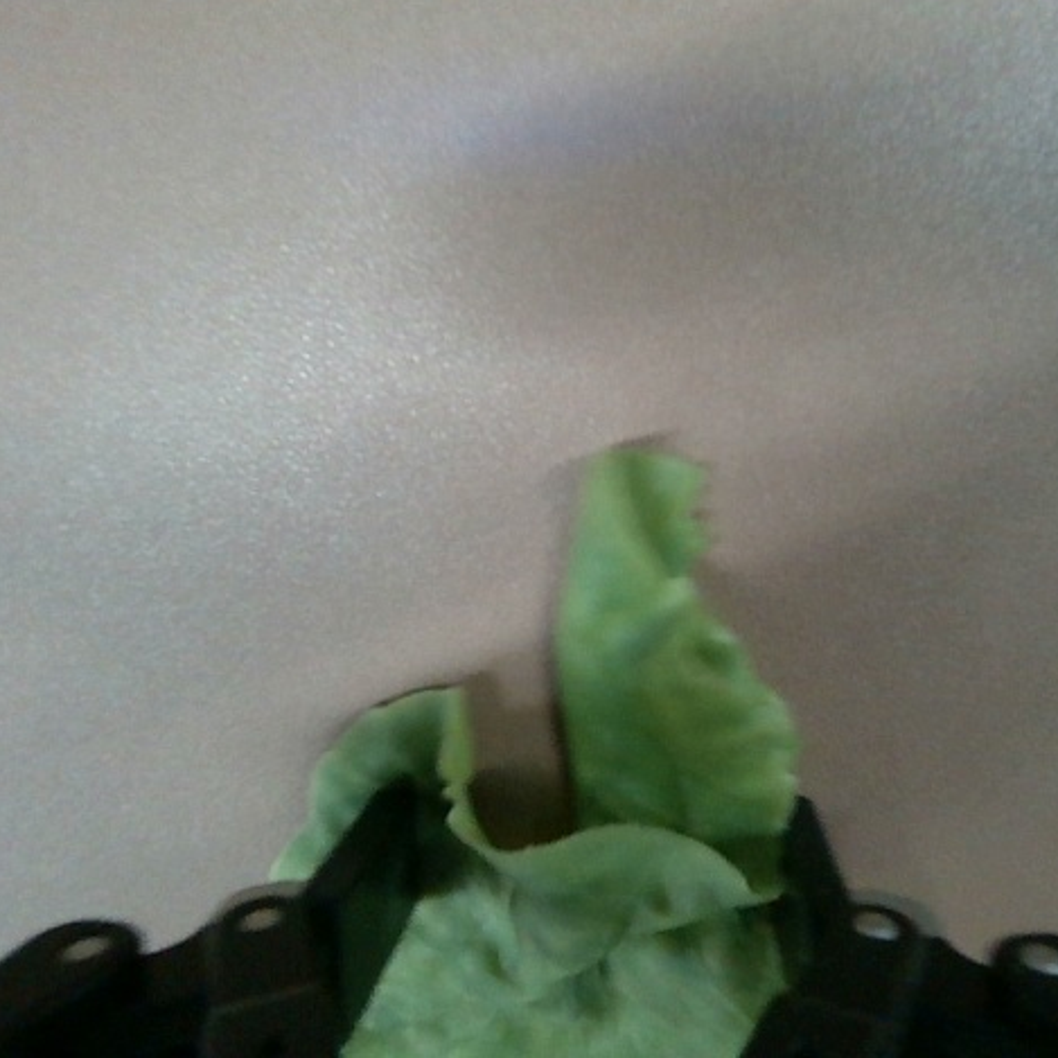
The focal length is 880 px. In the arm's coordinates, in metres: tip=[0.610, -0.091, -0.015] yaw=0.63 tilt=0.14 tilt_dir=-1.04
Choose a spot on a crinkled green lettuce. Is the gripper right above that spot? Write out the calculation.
Crinkled green lettuce: at (619, 939)
Spot straight below the gripper: (592, 856)
Offset right in the image ≈ 0.007 m
Offset up in the image ≈ 0.002 m
Image right, in the arm's axes = (cos(yaw), sin(yaw)) = (cos(0.63), sin(0.63)) = (0.808, 0.589)
Image up, in the arm's axes = (-sin(yaw), cos(yaw)) = (-0.589, 0.808)
Move = offset right * image right + offset up * image up = 0.007 * (0.808, 0.589) + 0.002 * (-0.589, 0.808) = (0.004, 0.006) m
Target = tip + move = (0.610, -0.091) + (0.004, 0.006) = (0.614, -0.085) m
Distance to move = sqrt(0.004^2 + 0.006^2) = 0.007 m
Lined up (within 0.02 m)? 0.007 < 0.02, so yes
